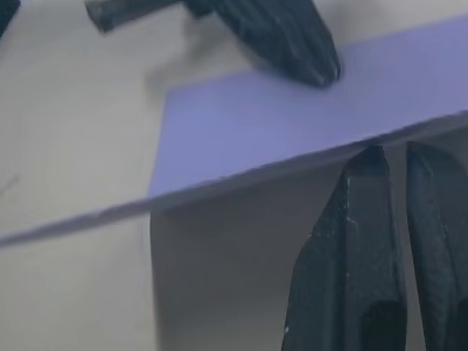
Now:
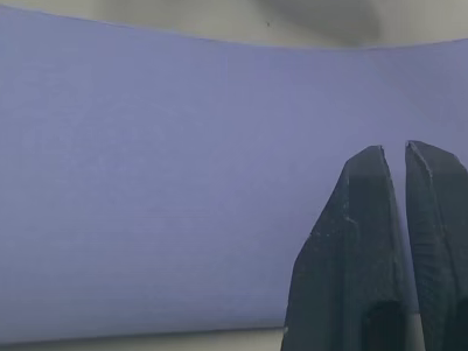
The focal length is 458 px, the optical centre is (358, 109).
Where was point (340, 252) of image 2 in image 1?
on the gripper
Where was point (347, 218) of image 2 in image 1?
on the gripper
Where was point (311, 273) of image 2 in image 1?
on the gripper
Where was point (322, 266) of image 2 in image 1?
on the gripper
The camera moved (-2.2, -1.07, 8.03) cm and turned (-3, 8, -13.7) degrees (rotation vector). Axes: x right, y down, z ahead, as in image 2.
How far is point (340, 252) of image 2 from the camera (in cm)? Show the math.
Match in image 1: it moves with the camera, so can't triangulate
Depth ~ 6.5 cm
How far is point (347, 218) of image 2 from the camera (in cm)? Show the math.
Match in image 1: it moves with the camera, so can't triangulate
Depth ~ 7.0 cm
